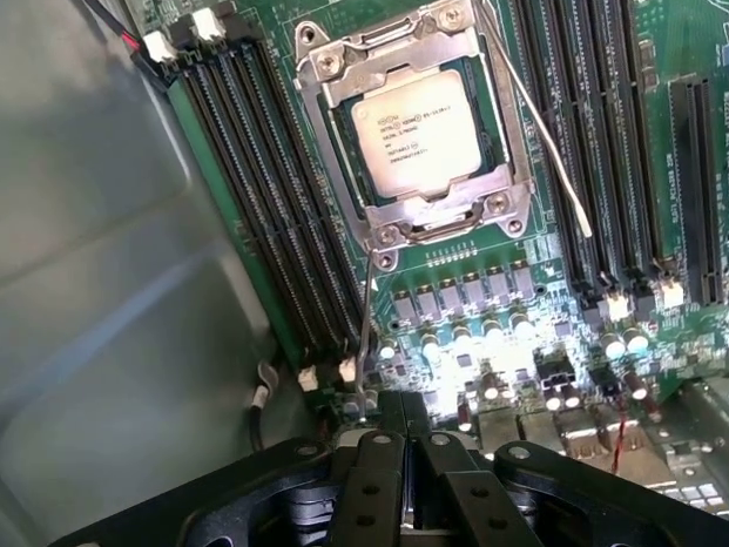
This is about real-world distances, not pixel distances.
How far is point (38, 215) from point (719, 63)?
22.4 centimetres

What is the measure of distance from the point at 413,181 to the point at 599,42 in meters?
0.081

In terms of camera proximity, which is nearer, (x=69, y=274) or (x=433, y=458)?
(x=433, y=458)

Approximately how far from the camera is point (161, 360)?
0.152 meters

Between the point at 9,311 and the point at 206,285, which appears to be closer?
the point at 9,311

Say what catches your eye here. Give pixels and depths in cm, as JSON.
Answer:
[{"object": "cpu", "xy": [416, 133], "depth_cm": 17.6}, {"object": "metal-framed socket", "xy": [342, 59], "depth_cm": 17.1}]

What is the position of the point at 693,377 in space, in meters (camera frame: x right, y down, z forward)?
(0.154, 0.049, 0.213)

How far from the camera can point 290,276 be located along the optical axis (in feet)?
0.699

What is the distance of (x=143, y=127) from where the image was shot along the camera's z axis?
173 mm

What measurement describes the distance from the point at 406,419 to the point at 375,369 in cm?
10.2

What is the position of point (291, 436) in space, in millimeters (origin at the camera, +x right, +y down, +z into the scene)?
(-35, 77, 219)

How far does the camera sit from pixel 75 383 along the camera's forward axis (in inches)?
4.63

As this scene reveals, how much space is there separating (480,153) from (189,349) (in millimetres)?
132

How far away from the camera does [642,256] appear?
0.617 ft

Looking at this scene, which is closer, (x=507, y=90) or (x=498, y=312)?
(x=507, y=90)

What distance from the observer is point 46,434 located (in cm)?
10.7

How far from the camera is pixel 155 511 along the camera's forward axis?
7.9 cm

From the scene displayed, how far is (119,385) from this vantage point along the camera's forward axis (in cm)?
13.2
